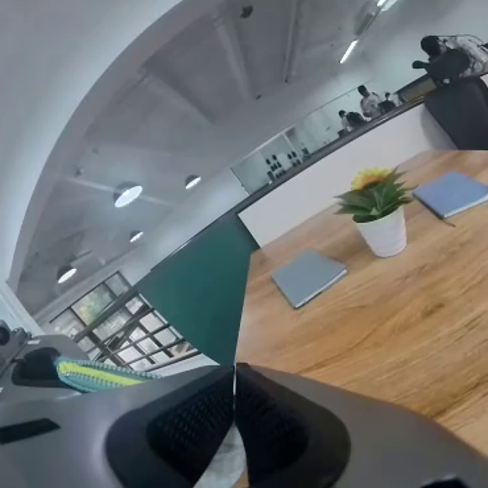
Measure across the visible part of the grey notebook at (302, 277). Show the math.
True span: about 14.7 cm
Edge pixels: (282, 291), (330, 260)
Apparent span = sqrt((330 - 282)^2 + (291 - 260)^2) = 57 px
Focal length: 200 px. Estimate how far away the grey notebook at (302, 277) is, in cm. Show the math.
Distance from the camera = focal length * true span / apparent span = 200 * 14.7 / 57 = 51.6 cm
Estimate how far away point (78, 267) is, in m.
4.267
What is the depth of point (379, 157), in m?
0.726
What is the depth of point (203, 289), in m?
1.101
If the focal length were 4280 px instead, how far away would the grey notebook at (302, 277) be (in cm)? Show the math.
Distance from the camera = focal length * true span / apparent span = 4280 * 14.7 / 57 = 1103.8 cm
